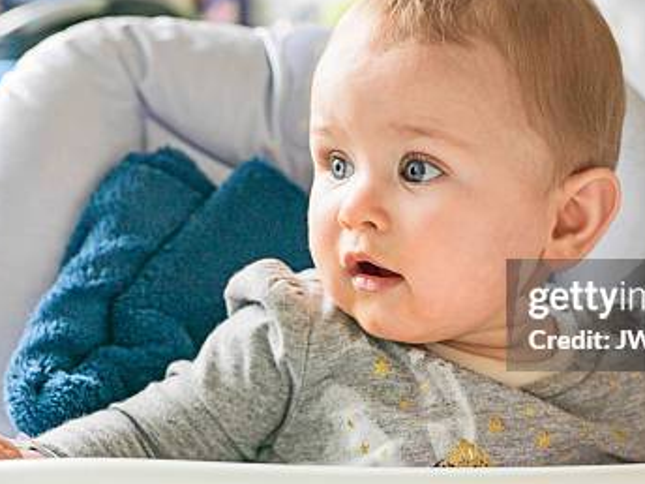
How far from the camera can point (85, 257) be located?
38.5 inches

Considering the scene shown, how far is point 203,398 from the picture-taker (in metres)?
0.79

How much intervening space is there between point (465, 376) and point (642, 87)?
136cm

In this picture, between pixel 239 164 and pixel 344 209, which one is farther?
pixel 239 164

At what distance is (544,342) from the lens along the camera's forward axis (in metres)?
0.81

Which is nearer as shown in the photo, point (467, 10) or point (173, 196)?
point (467, 10)

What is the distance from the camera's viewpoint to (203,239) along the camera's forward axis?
1005 mm

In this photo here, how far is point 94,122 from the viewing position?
1.04 m

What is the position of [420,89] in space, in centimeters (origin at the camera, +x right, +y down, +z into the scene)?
(5, -8, 72)

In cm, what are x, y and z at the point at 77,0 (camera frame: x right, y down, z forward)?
(-36, -36, 202)

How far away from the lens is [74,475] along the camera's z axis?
1.87 ft

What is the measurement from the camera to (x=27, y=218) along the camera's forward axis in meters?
1.00

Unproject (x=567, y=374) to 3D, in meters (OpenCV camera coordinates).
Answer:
(0.14, 0.08, 0.80)

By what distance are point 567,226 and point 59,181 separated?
16.2 inches

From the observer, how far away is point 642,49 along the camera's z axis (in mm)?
2022

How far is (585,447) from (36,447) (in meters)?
0.31

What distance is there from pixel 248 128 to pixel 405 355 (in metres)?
0.33

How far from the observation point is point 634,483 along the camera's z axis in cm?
56

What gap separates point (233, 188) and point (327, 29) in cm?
17

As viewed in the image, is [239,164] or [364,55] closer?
[364,55]

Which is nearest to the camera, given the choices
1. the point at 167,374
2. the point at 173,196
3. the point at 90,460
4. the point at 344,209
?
the point at 90,460

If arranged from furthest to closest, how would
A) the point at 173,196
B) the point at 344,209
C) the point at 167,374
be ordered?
the point at 173,196 > the point at 167,374 > the point at 344,209
